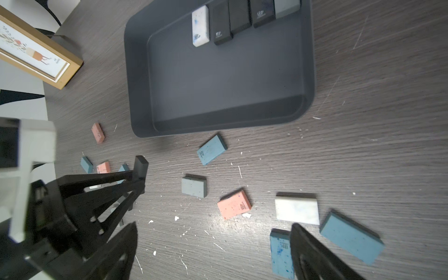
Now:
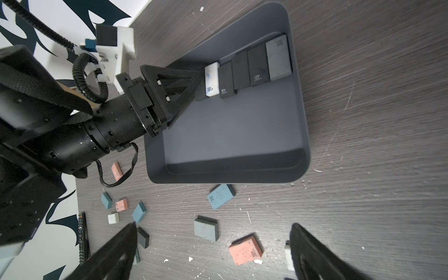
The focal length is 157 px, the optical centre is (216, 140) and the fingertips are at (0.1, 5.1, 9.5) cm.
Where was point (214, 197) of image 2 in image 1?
[204, 151]
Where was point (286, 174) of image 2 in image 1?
[284, 120]
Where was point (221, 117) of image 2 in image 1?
[214, 66]
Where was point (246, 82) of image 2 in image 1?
[245, 21]
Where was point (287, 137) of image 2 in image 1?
[288, 82]
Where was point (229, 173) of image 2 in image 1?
[222, 126]
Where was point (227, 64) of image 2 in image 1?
[221, 3]
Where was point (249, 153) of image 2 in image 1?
[244, 103]
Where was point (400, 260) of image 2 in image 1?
[389, 203]
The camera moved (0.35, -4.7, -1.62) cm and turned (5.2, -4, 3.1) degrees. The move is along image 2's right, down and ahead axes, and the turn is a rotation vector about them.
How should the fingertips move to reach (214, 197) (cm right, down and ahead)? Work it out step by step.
Same point in image 1: (204, 151)
Lens distortion: small, but non-square pixels can throw off triangulation
Depth by eye ≈ 25.5 cm
Right of the camera ≈ -0.4 cm
Down from the camera ≈ 8.5 cm
From the fingertips = (right, down, depth) - fingertips = (-0.4, 8.5, 25.5) - (0.1, 5.1, 9.5) = (-0.5, 3.4, 16.0) cm
Between the fingers? no
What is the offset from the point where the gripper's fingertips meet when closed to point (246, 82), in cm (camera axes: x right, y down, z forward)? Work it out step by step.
Same point in image 1: (245, 21)
Lens distortion: small
Corrected for the turn = (245, 21) rotated by (-5.2, 4, -3.1) degrees = (248, 39)
Disparity in y = 39 - 82 = -43 px
Pixels from centre = 39 - 140 = -101 px
Depth = (focal length × move down - pixels from centre × move ahead) / disparity = (157 × (-4.7) - (-101) × (-1.62)) / (-43) = (-737.9 - 163.62) / (-43) = -901.52 / (-43) = 21.0 cm
Right of the camera ≈ 4.0 cm
Down from the camera ≈ -7.3 cm
From the fingertips = (right, down, depth) - fingertips = (4.0, -7.3, 21.0) - (0.1, 5.1, 9.5) = (3.9, -12.4, 11.5) cm
Between the fingers? no
